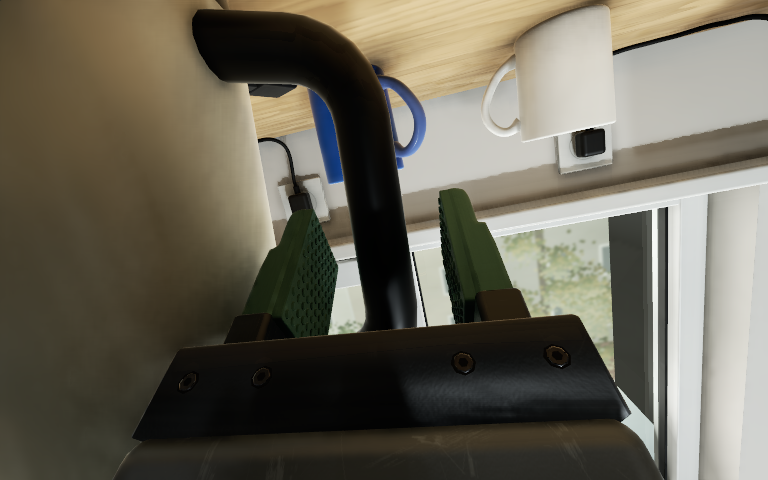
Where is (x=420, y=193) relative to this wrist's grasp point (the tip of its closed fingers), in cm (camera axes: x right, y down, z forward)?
(6.8, -8.3, 41.2)

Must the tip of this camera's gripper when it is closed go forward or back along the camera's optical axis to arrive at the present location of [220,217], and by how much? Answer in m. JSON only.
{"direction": "back", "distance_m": 0.020}

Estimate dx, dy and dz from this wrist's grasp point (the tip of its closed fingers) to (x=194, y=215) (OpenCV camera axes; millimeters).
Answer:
(-65, -5, -29)

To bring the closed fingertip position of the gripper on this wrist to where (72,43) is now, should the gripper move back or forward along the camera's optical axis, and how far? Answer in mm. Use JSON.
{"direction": "back", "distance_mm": 55}

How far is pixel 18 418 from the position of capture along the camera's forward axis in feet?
0.28

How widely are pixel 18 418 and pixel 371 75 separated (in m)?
0.15

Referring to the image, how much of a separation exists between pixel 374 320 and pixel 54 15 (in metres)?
0.13

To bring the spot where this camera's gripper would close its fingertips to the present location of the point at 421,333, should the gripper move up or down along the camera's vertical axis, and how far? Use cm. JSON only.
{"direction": "down", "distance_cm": 2.4}

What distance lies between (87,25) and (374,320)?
0.415 feet

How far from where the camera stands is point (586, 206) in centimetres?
46.6

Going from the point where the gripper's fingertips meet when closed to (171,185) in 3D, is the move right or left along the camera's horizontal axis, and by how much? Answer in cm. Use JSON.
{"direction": "left", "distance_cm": 6.9}

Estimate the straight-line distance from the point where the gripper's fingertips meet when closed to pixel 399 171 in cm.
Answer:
42.5

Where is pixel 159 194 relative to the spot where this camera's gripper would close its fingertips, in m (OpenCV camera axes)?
(-0.071, -0.011, -0.038)

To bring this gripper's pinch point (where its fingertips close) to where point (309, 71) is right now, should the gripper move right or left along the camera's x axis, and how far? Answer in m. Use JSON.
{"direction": "left", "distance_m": 0.026}

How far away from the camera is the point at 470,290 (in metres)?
0.08

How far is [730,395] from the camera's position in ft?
2.01

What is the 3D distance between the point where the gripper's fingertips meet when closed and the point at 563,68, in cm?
23.9

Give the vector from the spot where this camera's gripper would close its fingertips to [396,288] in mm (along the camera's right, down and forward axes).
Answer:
(6, 23, -12)

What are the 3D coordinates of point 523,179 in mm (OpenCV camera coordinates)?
(247, -107, 521)

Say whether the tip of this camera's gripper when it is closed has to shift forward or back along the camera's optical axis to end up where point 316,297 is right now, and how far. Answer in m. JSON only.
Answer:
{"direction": "back", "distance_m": 0.021}
